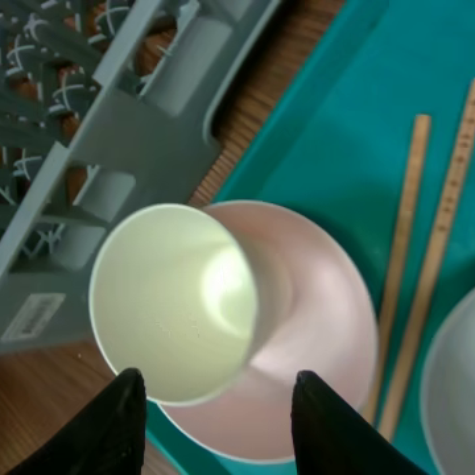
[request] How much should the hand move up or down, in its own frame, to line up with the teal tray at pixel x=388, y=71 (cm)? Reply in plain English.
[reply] You'd move 5.7 cm up.
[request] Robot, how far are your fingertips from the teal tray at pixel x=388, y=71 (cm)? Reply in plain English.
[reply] 18.9 cm from the fingertips.
